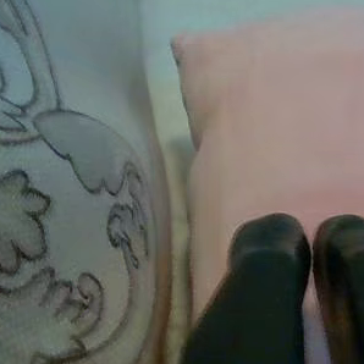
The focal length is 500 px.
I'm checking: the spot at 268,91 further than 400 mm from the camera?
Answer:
No
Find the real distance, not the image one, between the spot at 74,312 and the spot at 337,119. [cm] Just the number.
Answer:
14.2
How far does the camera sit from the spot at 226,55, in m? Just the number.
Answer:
0.289
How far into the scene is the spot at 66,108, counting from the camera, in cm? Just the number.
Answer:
16.9
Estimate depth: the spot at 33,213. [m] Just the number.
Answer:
0.128
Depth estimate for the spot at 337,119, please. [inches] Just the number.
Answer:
8.5
